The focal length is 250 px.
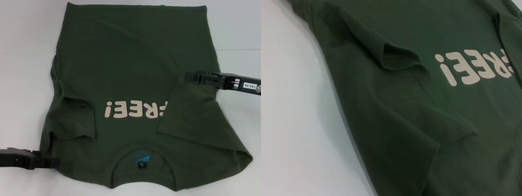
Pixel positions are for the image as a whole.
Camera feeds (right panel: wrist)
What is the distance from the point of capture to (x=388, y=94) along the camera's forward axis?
0.242m

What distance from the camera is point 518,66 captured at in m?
0.397

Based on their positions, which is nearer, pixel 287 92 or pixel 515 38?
pixel 287 92

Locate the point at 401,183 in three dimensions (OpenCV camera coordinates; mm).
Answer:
(10, 65, 193)

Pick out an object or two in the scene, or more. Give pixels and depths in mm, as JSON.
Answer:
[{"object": "shirt", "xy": [404, 122], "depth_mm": 201}]

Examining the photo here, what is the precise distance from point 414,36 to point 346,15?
11.5 cm

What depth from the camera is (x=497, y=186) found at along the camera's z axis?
24.1cm

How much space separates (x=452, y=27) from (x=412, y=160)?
262 mm

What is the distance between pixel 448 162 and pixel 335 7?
0.599 feet

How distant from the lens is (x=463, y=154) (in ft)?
0.803

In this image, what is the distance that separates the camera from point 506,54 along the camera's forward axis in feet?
1.341

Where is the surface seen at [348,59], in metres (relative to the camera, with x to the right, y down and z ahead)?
(-0.038, -0.037, 0.232)

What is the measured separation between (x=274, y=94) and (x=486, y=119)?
228mm

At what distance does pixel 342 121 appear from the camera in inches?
8.40

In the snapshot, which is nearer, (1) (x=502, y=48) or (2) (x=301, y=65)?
(2) (x=301, y=65)

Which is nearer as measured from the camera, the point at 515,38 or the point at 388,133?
the point at 388,133

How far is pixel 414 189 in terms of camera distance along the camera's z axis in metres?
0.189

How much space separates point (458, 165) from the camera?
234 mm
